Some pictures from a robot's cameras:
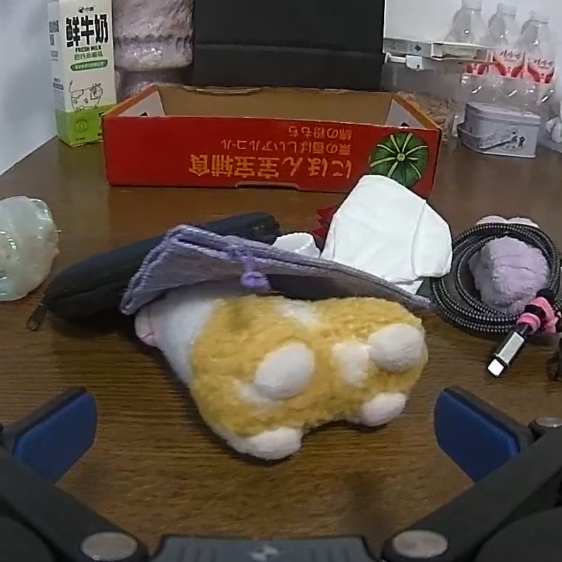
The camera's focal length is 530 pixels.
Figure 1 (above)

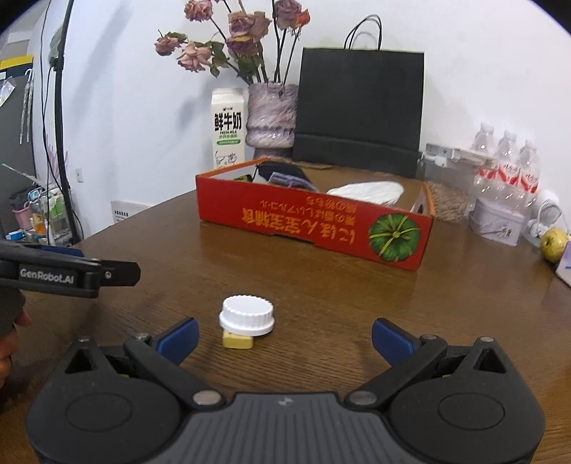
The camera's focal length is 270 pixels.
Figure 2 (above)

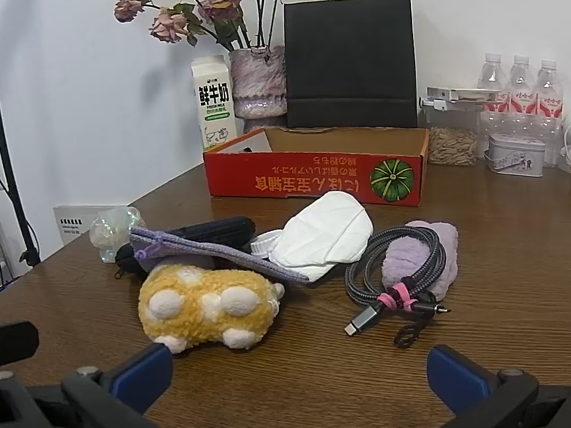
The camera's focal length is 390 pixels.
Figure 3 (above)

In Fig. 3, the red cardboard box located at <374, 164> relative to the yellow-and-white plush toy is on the right.
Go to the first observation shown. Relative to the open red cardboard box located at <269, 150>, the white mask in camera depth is closer.
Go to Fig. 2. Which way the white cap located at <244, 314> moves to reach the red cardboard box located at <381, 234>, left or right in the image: right.
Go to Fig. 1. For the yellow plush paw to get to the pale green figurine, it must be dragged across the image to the left.
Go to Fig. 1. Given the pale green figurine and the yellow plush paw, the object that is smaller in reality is the yellow plush paw.
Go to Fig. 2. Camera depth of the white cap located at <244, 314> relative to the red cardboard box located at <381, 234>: closer.
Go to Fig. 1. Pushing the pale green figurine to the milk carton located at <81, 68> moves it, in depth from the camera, farther
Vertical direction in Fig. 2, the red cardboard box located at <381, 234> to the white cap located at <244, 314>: down.
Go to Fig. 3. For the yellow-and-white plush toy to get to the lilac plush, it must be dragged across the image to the right.
